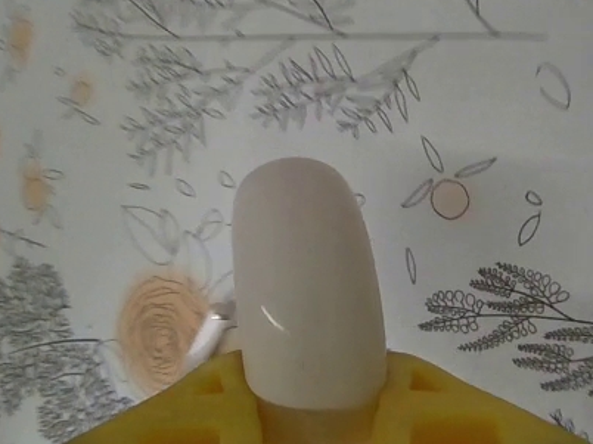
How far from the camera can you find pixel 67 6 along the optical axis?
0.199 m

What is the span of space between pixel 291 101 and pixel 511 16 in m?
0.060

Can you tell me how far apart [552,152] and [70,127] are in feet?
0.513

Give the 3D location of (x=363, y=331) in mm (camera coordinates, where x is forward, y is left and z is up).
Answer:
(76, -9, -14)

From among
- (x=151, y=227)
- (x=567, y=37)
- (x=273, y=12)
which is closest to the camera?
(x=567, y=37)

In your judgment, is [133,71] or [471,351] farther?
[133,71]

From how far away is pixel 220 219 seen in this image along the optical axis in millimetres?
169

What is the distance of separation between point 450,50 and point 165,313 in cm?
11.3

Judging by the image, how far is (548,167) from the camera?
0.124 metres

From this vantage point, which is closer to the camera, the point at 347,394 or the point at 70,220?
the point at 347,394

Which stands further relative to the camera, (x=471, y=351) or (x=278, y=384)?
(x=471, y=351)

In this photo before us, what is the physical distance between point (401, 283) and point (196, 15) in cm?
10.0

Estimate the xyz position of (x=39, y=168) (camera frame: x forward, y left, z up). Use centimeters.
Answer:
(20.9, 9.3, 1.9)

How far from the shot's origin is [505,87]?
0.127 meters

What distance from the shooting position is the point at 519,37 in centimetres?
12.5

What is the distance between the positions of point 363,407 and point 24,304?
17.5 cm

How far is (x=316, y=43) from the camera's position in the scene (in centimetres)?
15.1

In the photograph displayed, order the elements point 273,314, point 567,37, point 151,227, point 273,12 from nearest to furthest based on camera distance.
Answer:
point 273,314 → point 567,37 → point 273,12 → point 151,227

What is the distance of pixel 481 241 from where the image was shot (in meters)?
0.132

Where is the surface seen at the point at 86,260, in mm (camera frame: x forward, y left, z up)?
(198, 71, -13)

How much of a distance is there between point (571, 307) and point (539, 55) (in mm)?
55

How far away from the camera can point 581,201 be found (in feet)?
0.397

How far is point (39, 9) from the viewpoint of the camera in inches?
8.16
